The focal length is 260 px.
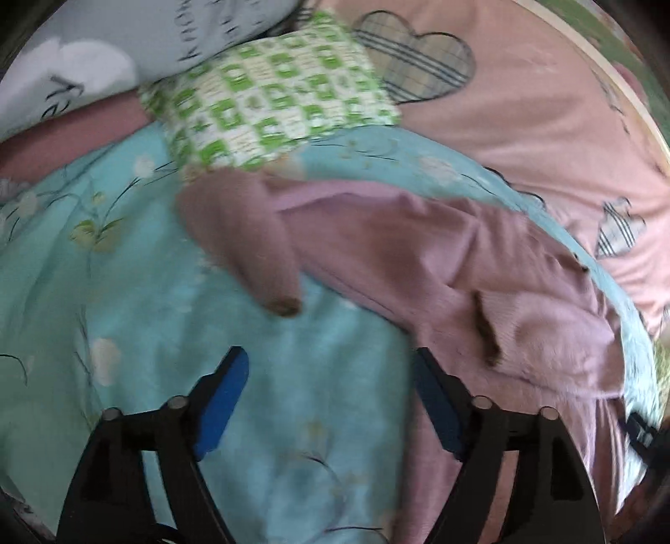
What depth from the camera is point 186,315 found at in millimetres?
159

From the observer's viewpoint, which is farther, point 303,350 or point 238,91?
point 238,91

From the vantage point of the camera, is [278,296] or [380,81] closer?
[278,296]

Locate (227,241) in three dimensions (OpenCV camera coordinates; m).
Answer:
(-0.074, -0.029, 0.176)

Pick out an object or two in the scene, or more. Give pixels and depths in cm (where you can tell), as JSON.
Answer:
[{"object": "light blue floral quilt", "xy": [126, 293], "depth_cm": 15.0}, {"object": "mauve-pink long-sleeved garment", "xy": [440, 268], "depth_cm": 21.3}, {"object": "folded green-and-white checked cloth", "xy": [272, 96], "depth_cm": 26.1}, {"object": "grey printed pillow", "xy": [84, 63]}]

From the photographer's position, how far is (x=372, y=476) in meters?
0.123

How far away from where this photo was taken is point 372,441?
13.7 centimetres

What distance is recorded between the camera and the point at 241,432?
0.123 m

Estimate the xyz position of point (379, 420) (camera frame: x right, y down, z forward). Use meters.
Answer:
(0.032, 0.089, 0.147)

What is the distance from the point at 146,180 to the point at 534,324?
446 mm

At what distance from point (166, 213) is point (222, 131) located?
117 millimetres

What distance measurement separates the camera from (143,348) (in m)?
0.134

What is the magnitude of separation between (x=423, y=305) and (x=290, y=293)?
0.336 feet

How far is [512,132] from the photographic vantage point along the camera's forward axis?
0.979ft

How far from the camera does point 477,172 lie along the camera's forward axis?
34.9 cm

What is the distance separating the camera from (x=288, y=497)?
0.105m

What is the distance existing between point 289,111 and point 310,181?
0.131 m

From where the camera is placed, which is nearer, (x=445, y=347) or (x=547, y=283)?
(x=445, y=347)
